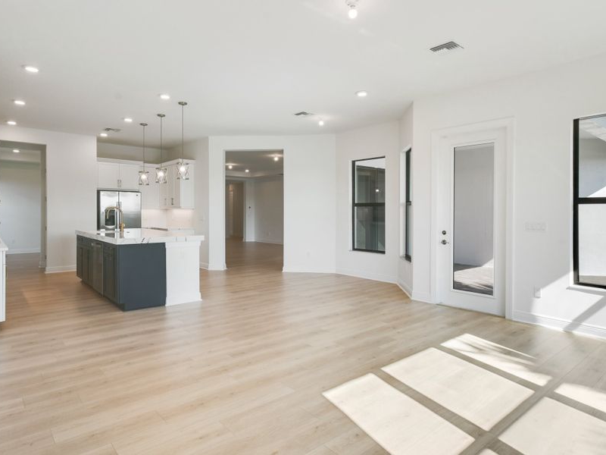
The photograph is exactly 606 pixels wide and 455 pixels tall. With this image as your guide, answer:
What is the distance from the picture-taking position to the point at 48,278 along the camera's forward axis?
6988 millimetres

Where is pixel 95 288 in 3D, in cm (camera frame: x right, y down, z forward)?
(-309, 90, 567)

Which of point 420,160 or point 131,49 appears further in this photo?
point 420,160

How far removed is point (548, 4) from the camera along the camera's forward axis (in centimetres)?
316

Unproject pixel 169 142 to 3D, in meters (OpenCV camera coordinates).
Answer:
(-3.08, -1.95, 8.87)

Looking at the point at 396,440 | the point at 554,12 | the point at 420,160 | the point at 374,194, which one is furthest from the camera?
the point at 374,194

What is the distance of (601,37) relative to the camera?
3.74 metres

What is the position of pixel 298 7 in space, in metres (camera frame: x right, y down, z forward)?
(-0.04, -1.74, 3.11)

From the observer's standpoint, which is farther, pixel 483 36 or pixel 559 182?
pixel 559 182

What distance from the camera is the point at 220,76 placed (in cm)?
464

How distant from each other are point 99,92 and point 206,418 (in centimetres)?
466

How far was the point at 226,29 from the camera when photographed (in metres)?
3.45

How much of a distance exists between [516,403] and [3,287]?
4.72 metres

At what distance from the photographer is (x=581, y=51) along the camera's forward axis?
4.02 meters

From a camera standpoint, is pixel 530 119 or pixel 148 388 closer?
pixel 148 388

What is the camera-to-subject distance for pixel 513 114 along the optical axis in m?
4.72

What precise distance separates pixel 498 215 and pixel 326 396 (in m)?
3.43

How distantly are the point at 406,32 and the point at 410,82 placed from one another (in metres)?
1.36

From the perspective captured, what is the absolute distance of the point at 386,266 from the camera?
7136mm

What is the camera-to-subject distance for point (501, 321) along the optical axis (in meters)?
4.69

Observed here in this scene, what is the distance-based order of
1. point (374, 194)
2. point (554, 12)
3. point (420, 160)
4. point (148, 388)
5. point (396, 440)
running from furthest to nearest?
point (374, 194)
point (420, 160)
point (554, 12)
point (148, 388)
point (396, 440)

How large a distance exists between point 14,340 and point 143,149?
6.34 meters

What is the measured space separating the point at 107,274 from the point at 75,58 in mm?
2671
